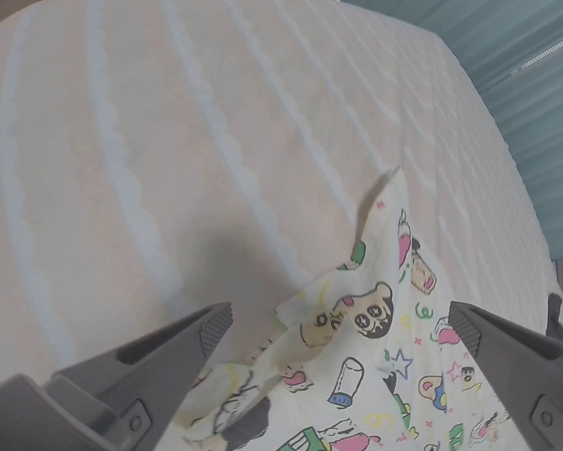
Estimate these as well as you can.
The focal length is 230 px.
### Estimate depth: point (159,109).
6.2 in.

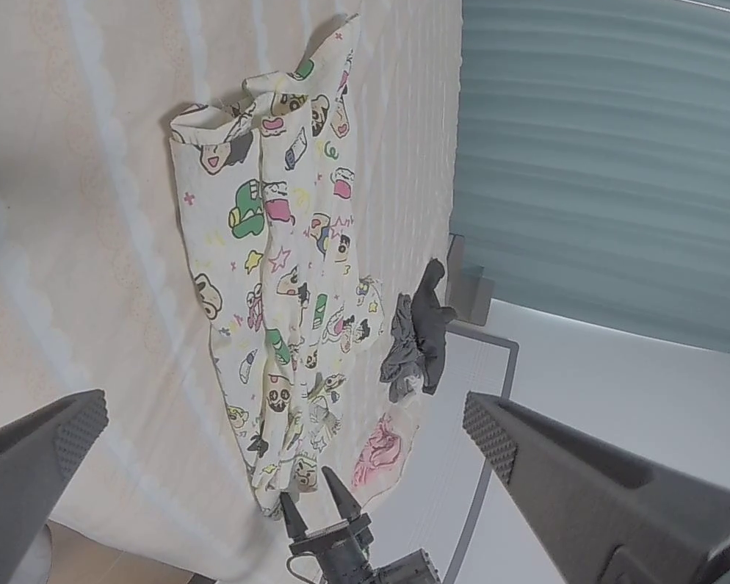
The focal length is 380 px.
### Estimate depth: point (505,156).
64.1 in.

